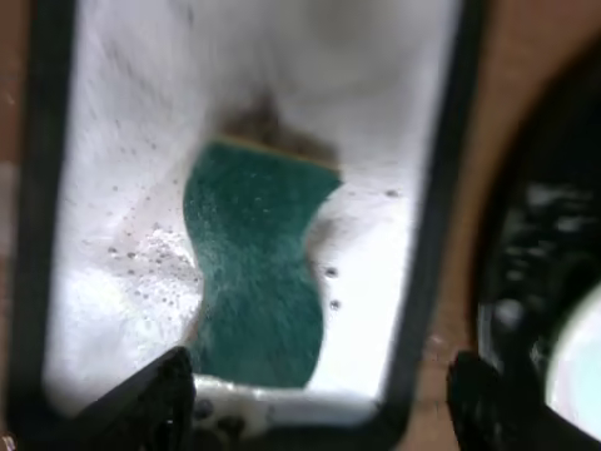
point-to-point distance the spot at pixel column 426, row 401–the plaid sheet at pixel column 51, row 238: not found
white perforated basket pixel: no white perforated basket in view
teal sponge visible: 1
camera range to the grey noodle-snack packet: grey noodle-snack packet not visible
